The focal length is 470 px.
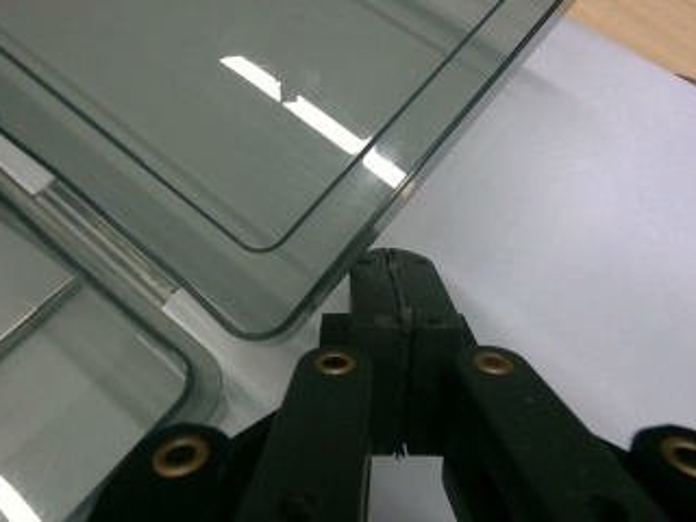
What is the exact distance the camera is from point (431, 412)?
0.078 metres

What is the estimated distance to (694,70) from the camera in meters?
0.189

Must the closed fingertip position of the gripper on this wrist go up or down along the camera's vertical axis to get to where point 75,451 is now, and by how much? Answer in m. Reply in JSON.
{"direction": "down", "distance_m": 0.033}

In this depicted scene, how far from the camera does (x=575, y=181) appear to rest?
0.133 meters

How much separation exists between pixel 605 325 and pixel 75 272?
129 mm

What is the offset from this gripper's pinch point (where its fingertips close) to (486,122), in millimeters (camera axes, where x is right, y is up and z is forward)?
(32, 47, 27)

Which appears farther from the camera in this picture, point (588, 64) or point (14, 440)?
point (588, 64)

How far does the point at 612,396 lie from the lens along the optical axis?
110 mm

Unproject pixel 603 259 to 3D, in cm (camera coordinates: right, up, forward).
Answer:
(6.7, 0.0, 12.4)

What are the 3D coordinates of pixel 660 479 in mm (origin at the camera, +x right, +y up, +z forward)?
(35, -24, 52)

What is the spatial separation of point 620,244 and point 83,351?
0.136 metres

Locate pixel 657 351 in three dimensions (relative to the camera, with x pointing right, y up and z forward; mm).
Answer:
(76, -22, 115)

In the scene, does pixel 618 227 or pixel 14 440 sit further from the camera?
pixel 618 227

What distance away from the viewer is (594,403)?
10.9cm

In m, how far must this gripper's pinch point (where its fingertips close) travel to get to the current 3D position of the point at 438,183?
0.037

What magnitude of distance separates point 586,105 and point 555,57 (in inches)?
0.80

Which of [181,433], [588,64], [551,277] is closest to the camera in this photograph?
[181,433]

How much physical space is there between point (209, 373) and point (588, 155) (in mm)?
119

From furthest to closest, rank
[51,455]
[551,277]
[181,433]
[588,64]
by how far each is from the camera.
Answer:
[588,64] → [551,277] → [51,455] → [181,433]

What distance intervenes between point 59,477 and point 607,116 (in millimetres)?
170

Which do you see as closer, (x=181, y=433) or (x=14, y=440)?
(x=181, y=433)

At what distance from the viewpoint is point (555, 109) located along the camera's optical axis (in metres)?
0.143

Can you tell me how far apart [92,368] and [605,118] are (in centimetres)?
15.6

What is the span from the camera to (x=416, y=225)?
4.91 inches

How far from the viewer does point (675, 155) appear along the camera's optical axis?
0.455 feet

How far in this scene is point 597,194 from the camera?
13.2 cm

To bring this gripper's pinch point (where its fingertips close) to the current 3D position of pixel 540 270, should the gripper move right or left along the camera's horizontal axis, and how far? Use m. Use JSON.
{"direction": "right", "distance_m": 0.041}
